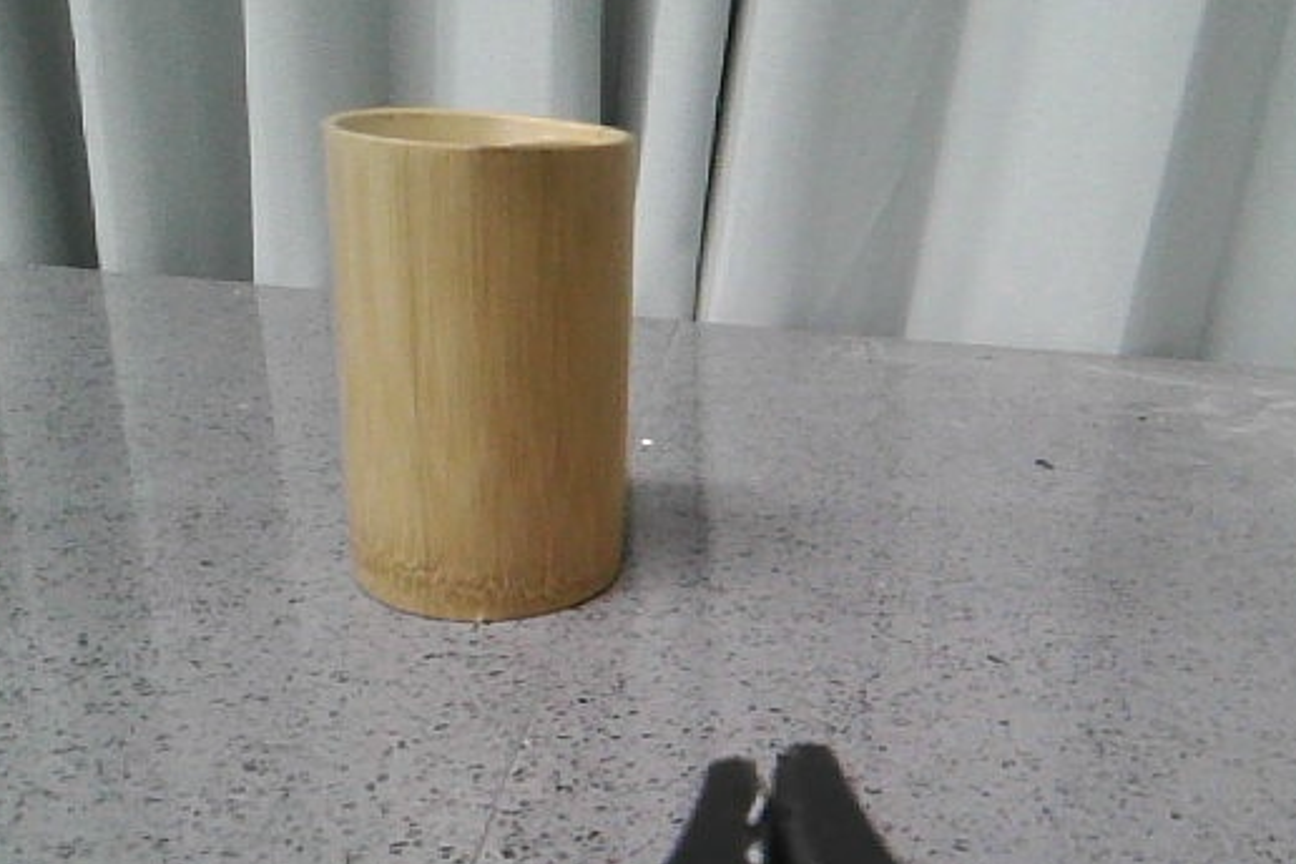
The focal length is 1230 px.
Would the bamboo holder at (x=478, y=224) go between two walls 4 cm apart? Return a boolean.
false
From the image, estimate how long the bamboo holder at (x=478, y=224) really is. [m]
0.146 m
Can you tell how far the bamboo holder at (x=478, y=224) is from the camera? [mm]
300 mm
